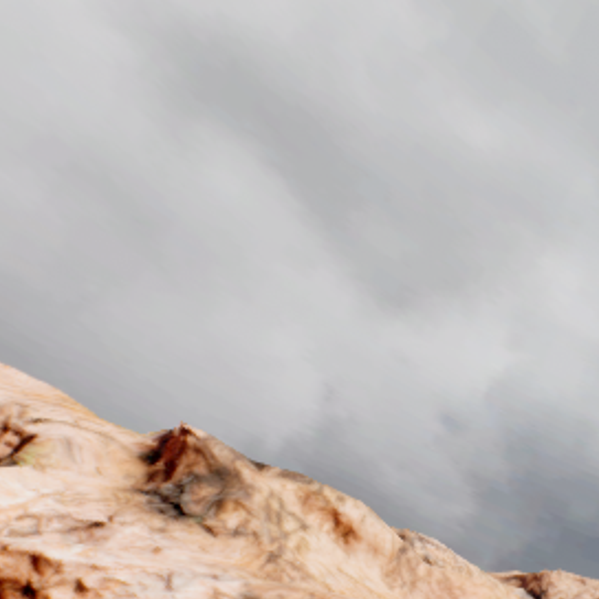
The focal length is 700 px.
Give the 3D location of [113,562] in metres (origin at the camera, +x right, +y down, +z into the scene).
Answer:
(-6.45, 9.60, 25.45)

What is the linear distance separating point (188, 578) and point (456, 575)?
71.5ft

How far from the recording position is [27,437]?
37395mm

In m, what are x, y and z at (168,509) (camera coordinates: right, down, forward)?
(-6.34, 10.87, 35.76)

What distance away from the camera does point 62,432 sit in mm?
38221

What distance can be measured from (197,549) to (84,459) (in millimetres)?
9058

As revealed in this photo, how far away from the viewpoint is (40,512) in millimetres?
32542

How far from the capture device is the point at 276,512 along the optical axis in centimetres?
3736

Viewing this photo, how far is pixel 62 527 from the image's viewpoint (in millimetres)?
31970

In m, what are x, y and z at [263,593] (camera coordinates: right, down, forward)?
(-1.39, 11.53, 26.36)

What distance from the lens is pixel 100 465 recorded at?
128ft

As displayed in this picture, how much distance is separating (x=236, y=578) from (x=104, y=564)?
20.2 ft

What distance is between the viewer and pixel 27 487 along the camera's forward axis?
33.9 meters

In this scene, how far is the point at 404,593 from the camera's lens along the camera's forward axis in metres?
38.8

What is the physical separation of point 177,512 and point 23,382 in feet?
49.5

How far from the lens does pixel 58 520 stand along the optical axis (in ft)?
105
